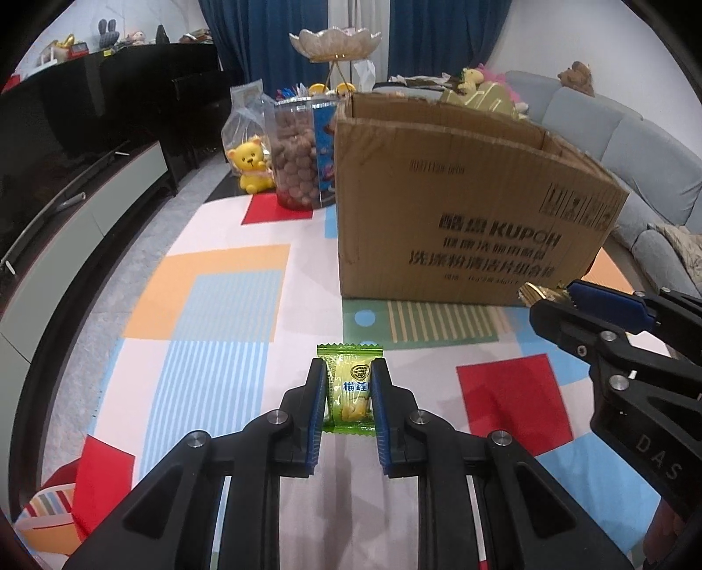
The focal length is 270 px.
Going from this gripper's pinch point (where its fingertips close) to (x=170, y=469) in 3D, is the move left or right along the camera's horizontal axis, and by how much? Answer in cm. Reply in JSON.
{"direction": "left", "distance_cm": 4.9}

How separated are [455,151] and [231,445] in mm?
170

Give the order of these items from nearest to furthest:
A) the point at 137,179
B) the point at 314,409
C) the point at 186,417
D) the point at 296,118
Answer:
the point at 314,409 → the point at 186,417 → the point at 296,118 → the point at 137,179

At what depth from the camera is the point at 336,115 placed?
0.133 m

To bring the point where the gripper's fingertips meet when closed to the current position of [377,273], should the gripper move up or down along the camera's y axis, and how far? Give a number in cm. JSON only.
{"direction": "up", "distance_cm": 5.4}

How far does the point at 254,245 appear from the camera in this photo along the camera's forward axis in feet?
0.969

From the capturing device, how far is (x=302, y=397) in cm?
9.3

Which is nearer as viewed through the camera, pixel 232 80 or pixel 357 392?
pixel 357 392

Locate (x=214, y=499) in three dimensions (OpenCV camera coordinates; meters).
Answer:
(-0.039, 0.060, 0.056)

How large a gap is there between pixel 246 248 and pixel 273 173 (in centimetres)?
11.5

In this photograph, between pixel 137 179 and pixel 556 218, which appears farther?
pixel 137 179

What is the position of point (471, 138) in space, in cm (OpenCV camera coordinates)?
(6.8, -8.7, 11.8)

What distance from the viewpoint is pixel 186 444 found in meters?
0.062

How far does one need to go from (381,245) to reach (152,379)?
221mm

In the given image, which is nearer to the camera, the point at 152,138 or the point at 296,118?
the point at 296,118

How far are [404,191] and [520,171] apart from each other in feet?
0.250

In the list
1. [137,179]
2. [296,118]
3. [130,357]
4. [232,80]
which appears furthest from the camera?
[232,80]

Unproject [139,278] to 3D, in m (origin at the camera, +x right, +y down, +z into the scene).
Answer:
(-0.863, -0.082, 0.873)

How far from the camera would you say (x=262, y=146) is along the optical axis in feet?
1.140

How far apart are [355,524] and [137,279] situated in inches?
46.13

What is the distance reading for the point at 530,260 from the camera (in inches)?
7.05

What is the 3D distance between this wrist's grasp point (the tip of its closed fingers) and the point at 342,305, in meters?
0.108

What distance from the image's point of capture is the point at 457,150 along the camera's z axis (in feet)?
0.410

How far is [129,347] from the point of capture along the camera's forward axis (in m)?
0.202

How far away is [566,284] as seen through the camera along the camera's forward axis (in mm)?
194

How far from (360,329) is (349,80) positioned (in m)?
2.543

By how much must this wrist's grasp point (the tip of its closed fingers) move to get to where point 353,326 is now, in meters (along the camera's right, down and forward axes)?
(0.005, -0.011, 0.090)
